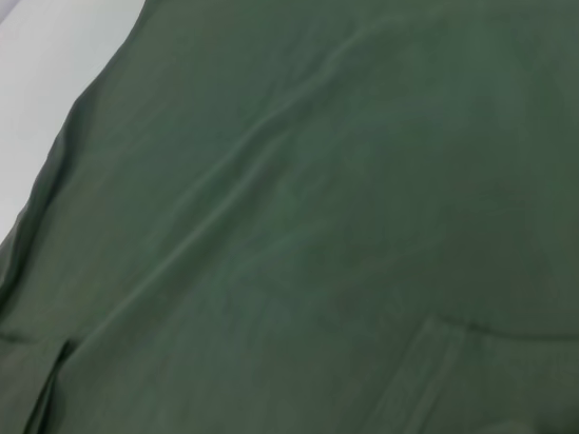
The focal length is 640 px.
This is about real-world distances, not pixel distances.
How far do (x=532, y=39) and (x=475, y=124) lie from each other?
0.062 metres

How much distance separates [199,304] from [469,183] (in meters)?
0.146

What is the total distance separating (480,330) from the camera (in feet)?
0.771

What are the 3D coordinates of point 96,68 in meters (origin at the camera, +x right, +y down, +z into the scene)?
(-0.187, -0.144, 0.634)

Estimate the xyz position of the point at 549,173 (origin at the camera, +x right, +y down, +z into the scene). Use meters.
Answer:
(0.110, -0.018, 0.266)

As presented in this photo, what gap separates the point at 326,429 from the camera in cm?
24.4

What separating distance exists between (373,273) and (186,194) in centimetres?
16.4

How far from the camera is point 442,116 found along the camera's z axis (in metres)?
0.327

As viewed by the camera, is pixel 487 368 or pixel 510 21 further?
pixel 510 21

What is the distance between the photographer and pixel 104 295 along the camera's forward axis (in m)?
0.375

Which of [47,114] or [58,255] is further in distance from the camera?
[47,114]

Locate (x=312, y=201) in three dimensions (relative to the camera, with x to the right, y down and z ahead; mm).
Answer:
(12, -8, 336)

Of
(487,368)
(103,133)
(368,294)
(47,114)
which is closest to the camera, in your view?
(487,368)

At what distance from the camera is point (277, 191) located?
1.171 ft

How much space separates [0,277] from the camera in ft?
1.438

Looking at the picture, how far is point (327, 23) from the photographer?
45.6 centimetres

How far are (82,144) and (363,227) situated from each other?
1.022 feet

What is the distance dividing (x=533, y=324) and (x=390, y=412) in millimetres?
60

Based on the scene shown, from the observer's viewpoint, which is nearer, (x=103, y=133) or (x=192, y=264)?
(x=192, y=264)

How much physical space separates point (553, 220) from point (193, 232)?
0.653 feet

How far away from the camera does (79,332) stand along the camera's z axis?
1.190 feet

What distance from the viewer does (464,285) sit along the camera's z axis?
0.251 metres

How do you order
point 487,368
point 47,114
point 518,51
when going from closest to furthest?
point 487,368 < point 518,51 < point 47,114
